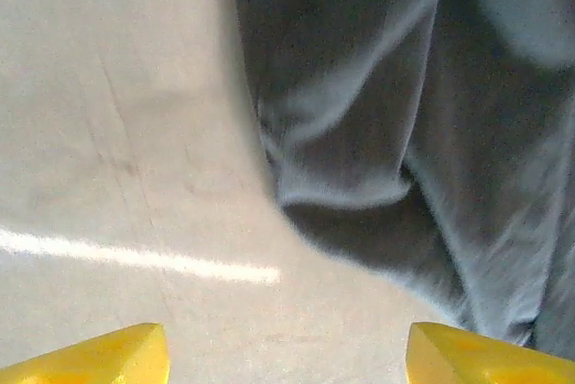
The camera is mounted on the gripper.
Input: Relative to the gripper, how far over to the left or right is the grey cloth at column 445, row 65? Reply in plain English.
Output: Roughly 2.5 inches right for the grey cloth.
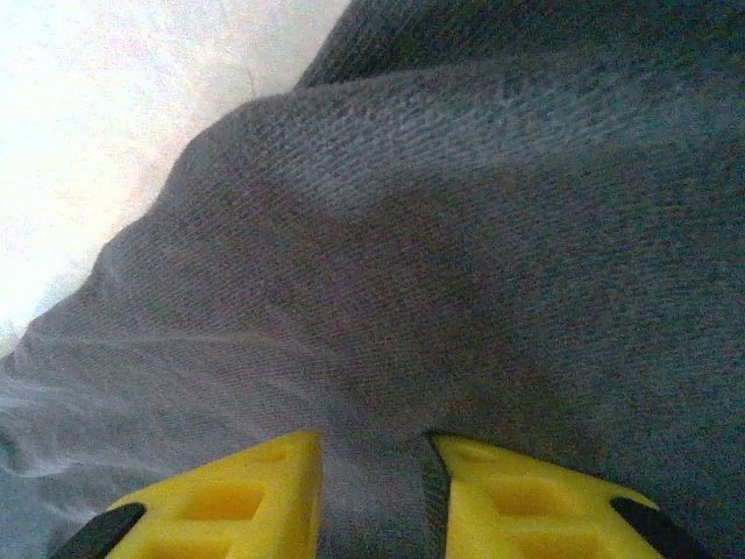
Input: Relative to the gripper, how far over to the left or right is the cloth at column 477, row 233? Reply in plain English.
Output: Roughly 0.6 inches right for the cloth.
